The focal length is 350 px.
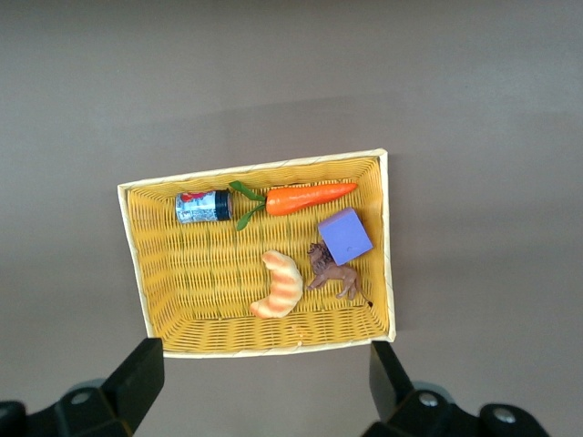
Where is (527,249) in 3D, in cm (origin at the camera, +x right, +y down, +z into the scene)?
(38.3, 4.9, 57.1)

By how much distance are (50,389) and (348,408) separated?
0.548 metres

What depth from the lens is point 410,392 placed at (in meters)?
0.111

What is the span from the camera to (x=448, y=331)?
0.599m

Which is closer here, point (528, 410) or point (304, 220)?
point (304, 220)

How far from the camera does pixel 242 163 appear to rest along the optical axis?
1.855ft

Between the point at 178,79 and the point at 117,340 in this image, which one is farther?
the point at 117,340

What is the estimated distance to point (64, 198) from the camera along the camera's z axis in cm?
58.7

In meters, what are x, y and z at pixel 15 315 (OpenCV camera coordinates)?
(-0.498, 0.171, 0.624)

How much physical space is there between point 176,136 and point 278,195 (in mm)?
193

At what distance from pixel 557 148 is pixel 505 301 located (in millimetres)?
258

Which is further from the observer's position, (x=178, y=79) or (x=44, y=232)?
(x=44, y=232)

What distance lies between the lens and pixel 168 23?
535 millimetres

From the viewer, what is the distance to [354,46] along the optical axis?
0.530 m

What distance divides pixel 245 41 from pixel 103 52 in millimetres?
224

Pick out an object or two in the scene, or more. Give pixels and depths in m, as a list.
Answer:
- yellow basket (264, 340): 0.565 m

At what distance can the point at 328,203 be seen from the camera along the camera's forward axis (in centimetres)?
56.4

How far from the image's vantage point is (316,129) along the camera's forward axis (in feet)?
1.812
